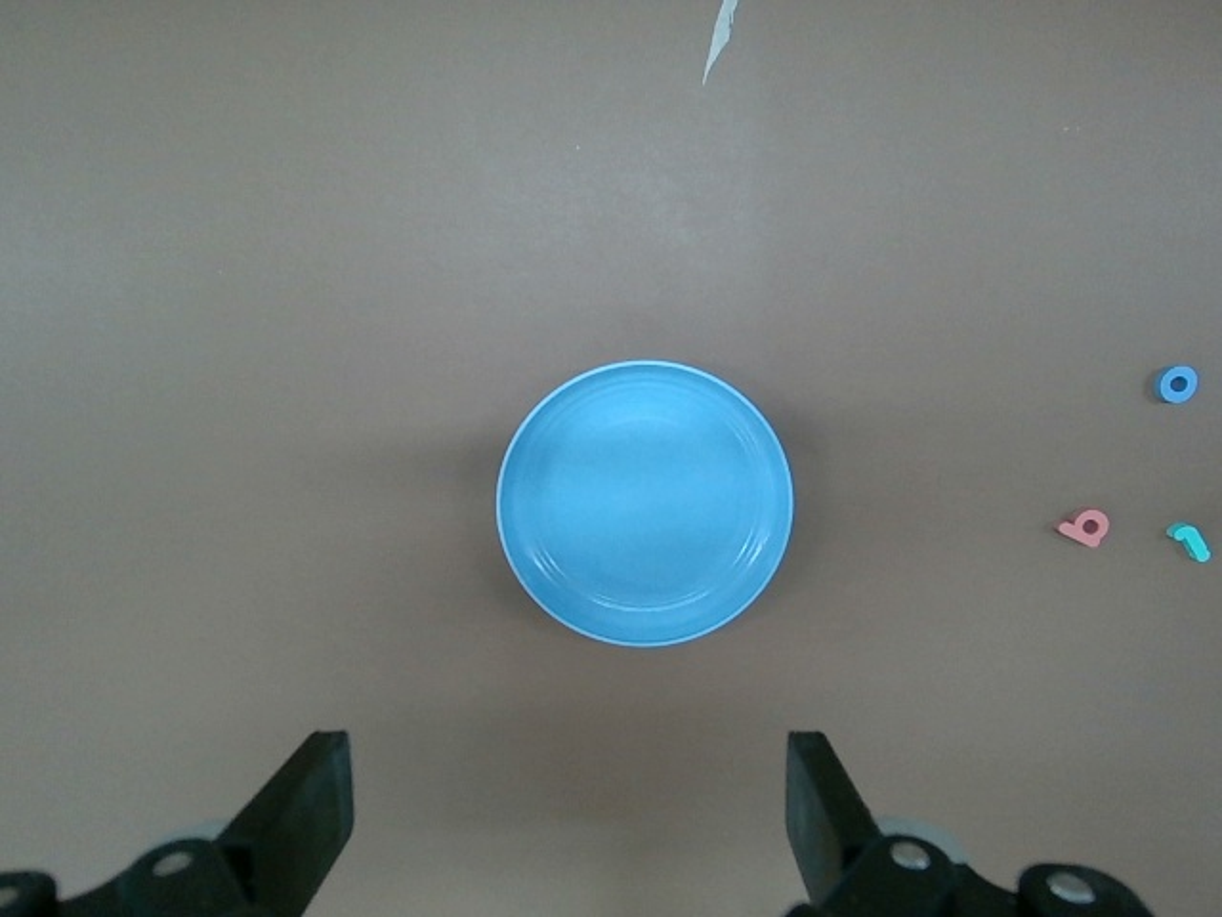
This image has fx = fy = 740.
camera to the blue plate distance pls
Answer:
51.0 cm
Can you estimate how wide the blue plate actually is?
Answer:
19.6 cm
